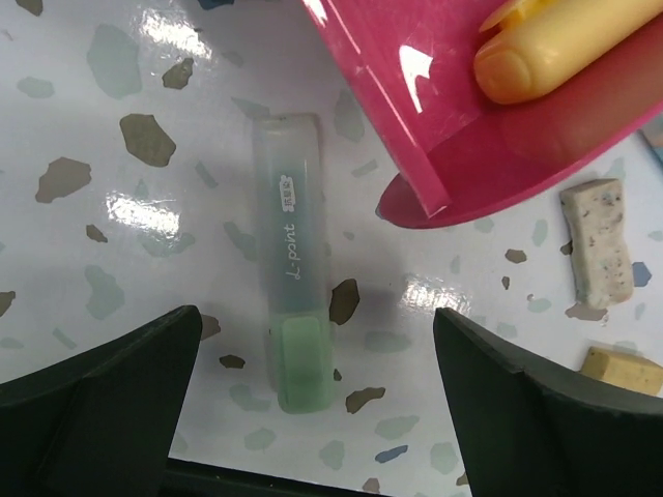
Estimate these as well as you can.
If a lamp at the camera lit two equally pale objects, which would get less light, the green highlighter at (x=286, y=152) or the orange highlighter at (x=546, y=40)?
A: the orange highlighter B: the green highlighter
B

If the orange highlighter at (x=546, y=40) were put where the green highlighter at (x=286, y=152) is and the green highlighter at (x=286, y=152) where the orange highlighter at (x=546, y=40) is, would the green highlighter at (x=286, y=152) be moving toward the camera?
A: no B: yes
B

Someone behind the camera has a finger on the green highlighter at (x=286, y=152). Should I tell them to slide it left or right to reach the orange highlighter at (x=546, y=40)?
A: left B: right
B

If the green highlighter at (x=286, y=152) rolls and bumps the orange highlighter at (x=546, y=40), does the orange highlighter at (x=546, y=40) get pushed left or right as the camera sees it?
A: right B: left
A

